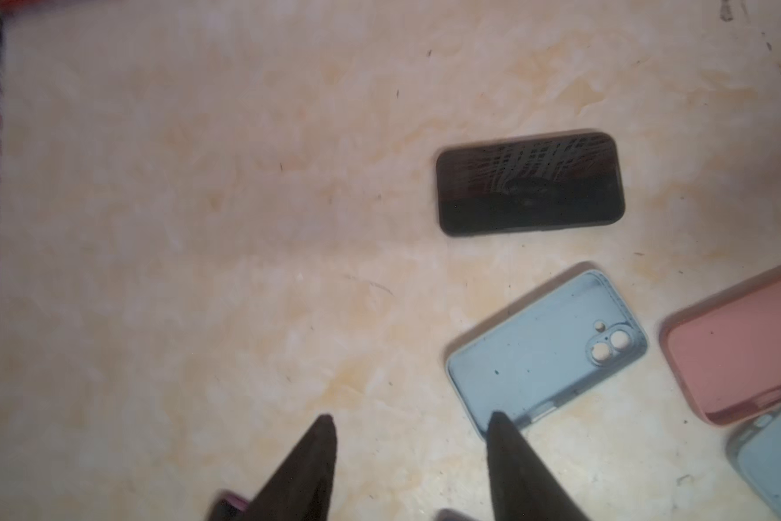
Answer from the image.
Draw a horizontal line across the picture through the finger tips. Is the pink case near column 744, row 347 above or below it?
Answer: The pink case near column 744, row 347 appears above the finger tips in the picture.
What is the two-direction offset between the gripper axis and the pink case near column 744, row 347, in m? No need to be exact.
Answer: Move the gripper 0.26 m right and 0.07 m down.
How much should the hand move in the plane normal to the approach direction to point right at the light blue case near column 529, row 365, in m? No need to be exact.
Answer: Move 0.10 m right and 0.09 m down.
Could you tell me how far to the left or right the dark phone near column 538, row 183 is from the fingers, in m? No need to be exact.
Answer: About 0.11 m right, I think.
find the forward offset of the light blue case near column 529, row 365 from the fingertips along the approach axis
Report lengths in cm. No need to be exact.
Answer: Around 12 cm to go.
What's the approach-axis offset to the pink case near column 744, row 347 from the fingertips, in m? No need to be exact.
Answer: About 0.11 m, forward only.
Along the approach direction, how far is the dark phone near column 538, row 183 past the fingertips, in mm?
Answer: 190 mm in the pointing direction.
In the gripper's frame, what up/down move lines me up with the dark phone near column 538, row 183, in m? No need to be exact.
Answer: Shift 0.03 m up.
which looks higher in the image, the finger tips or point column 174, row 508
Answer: In the image, the finger tips appear higher than point column 174, row 508.
